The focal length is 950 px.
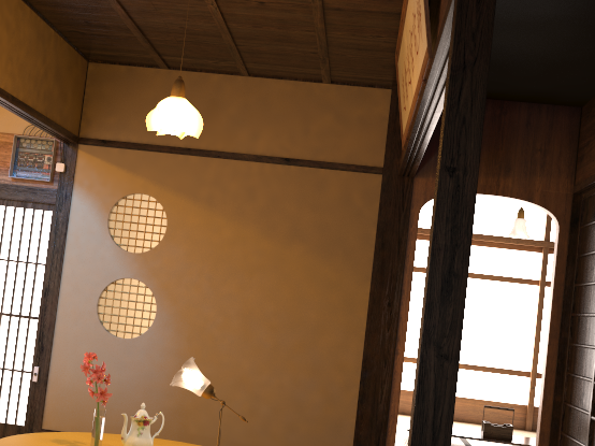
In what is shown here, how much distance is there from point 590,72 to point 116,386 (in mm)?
3660

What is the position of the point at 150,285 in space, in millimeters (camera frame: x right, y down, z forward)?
(-1016, 432, 6549)

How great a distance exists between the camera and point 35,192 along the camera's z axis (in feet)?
21.8

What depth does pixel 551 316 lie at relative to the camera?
6.36m

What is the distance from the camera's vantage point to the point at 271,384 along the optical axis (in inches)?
253

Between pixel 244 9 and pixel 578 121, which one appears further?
pixel 578 121

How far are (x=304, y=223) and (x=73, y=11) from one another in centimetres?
209

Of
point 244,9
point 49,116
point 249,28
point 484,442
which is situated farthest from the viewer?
point 484,442

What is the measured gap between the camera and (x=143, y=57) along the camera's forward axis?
647cm

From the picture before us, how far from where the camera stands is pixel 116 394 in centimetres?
649

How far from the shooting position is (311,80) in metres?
6.60

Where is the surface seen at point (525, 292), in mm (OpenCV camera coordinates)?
(3503, 1076, 14820)

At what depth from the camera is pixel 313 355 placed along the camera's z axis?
6.44 m

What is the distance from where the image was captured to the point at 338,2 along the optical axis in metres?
4.89

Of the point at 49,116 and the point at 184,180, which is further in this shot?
the point at 184,180

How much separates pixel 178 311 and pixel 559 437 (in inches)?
104

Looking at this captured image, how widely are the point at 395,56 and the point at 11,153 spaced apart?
285cm

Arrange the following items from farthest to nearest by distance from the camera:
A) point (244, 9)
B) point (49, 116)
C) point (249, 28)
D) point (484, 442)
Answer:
point (484, 442) > point (49, 116) > point (249, 28) > point (244, 9)

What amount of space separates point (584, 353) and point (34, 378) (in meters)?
3.64

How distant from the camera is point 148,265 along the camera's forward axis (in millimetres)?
6561

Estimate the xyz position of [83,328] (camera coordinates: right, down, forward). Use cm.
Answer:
(-149, 73, 655)

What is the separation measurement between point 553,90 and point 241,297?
8.01ft
